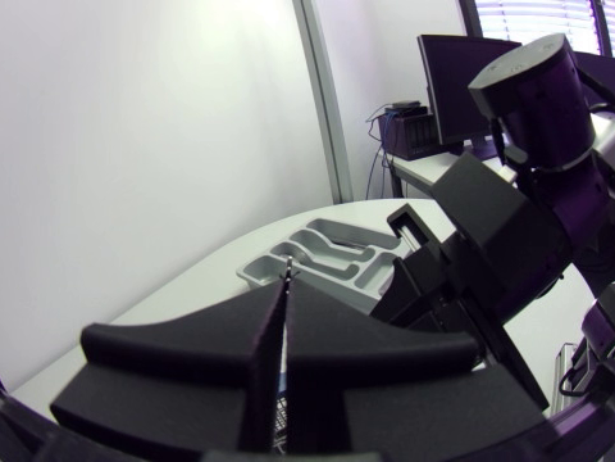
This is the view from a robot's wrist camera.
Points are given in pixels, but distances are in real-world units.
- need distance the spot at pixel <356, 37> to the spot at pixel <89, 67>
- About 146.2 centimeters.
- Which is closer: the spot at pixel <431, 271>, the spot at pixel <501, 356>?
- The spot at pixel <501, 356> is closer.
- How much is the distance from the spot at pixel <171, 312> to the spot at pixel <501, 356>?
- Just about 66.2 centimeters.
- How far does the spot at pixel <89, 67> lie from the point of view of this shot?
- I'd say 46.3 centimeters.
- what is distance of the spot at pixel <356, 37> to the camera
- Looks like 141.6 centimeters.
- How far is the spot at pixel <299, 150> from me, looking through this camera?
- Its depth is about 113.9 centimeters.
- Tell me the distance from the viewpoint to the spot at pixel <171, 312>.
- 60.9 centimeters from the camera.
